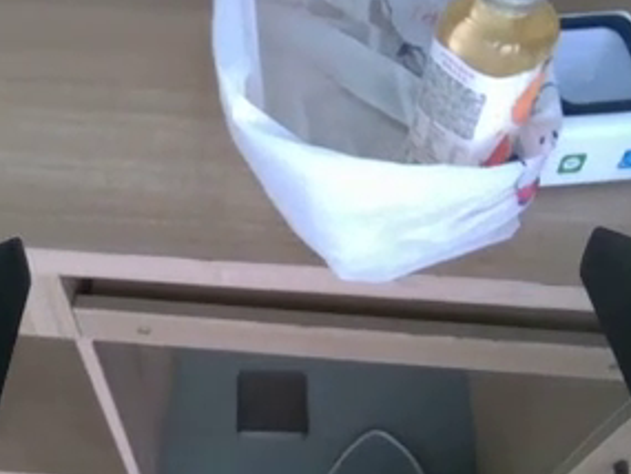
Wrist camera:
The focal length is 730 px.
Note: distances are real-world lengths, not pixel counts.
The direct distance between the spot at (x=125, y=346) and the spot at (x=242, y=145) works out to 15.5 inches.
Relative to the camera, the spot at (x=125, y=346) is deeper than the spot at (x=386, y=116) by 7.6 inches.
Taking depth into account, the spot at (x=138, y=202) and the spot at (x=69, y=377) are 22.9 inches apart.
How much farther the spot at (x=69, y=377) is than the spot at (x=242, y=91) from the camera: 22.5 inches.
